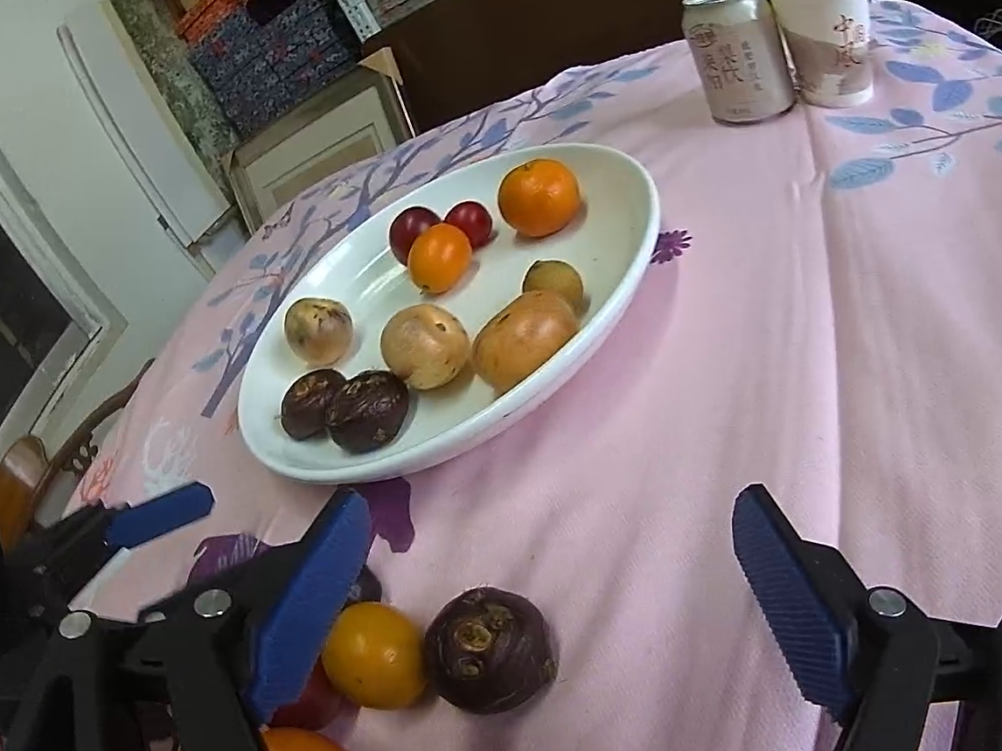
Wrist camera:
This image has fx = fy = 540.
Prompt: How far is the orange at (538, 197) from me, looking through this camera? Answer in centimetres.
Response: 28.6 cm

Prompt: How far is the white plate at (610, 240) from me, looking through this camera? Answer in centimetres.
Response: 27.3 cm

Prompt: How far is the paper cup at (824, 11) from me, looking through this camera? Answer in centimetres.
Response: 24.6 cm

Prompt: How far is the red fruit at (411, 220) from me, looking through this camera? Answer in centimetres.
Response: 32.6 cm

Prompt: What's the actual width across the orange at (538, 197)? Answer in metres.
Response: 0.046 m

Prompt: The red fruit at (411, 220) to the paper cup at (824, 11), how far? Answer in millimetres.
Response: 291 mm

